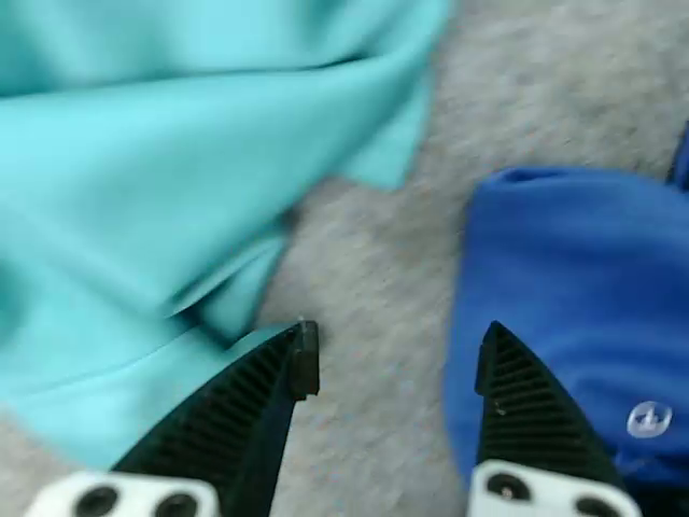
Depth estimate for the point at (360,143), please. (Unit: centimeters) 13.7 cm
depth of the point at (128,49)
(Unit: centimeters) 13.0 cm
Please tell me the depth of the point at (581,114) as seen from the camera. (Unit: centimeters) 13.5 cm
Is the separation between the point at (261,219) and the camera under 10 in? yes
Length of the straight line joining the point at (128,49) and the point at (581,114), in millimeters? 123 mm
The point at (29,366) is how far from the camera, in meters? 0.178 m
